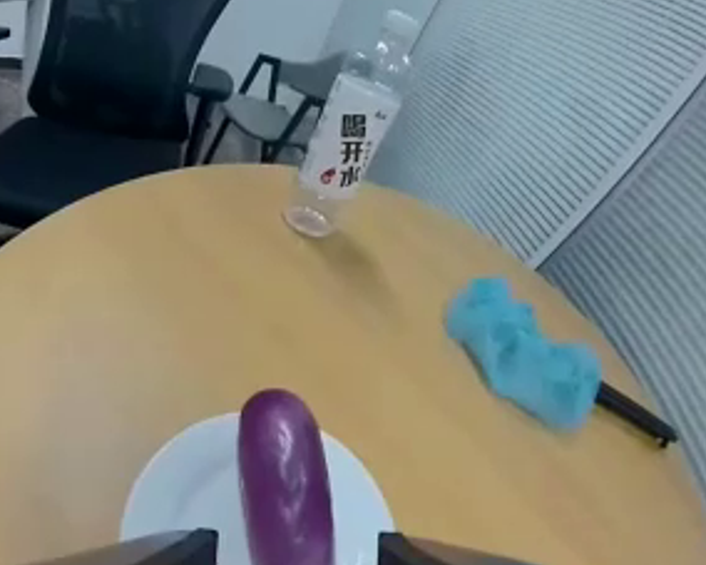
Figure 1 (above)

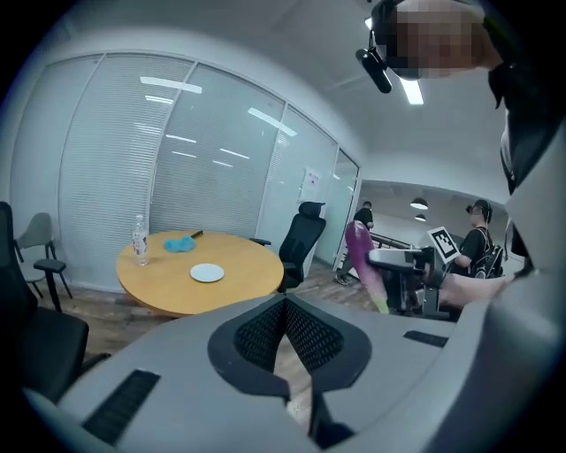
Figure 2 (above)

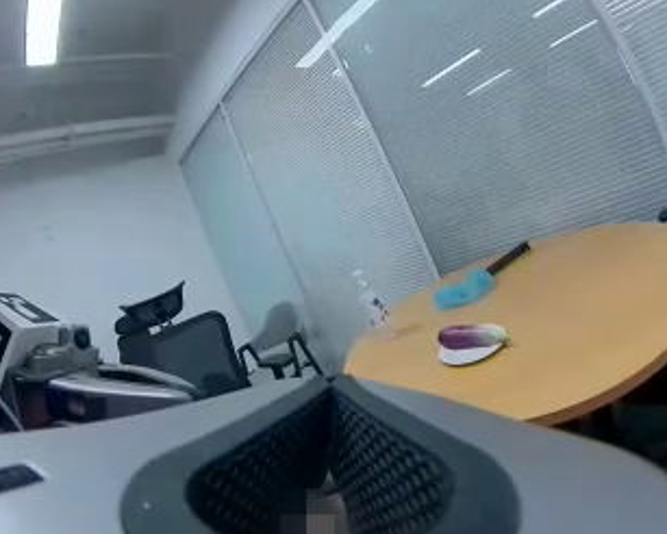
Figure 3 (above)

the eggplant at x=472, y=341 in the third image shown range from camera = 674 millimetres
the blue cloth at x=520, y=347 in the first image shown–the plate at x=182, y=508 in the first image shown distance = 368 millimetres
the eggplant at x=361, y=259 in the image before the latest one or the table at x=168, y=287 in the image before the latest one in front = The eggplant
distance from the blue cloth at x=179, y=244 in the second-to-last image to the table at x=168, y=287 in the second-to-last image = 389 millimetres
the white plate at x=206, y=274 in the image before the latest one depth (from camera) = 543 millimetres
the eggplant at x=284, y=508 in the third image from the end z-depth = 149 millimetres
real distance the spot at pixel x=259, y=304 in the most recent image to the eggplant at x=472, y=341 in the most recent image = 2289 millimetres
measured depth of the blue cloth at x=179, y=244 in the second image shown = 701 millimetres
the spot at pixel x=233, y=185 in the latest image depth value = 2422 millimetres
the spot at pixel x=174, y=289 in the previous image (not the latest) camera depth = 395 millimetres
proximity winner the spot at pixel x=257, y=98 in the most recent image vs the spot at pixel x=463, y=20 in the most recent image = The spot at pixel x=463, y=20 in the most recent image
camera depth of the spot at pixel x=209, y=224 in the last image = 2875 millimetres
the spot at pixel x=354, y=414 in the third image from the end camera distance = 265 millimetres
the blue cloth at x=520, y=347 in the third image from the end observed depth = 399 millimetres
